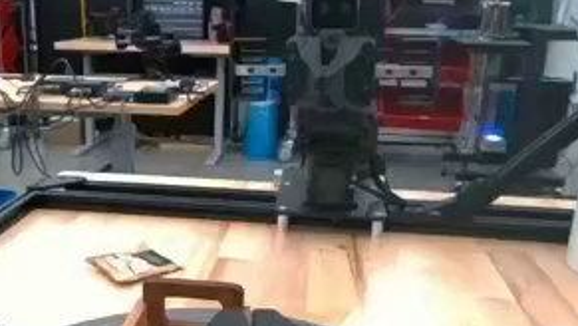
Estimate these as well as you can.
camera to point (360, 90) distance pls Relative to the camera, point (360, 90) sits at a depth of 24.3 inches.
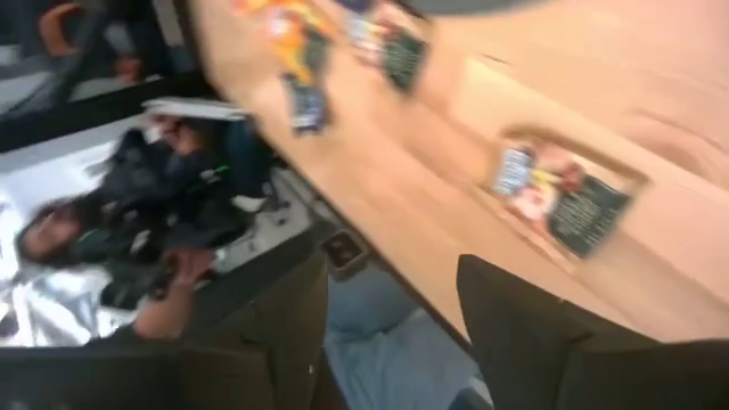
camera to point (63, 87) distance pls Relative to the camera, point (63, 87) sits at a depth of 20.1 inches.
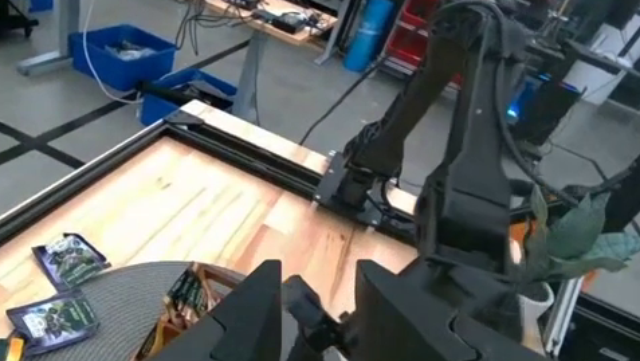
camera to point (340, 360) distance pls Relative to the camera, point (340, 360) sits at a depth of 20.4 inches.
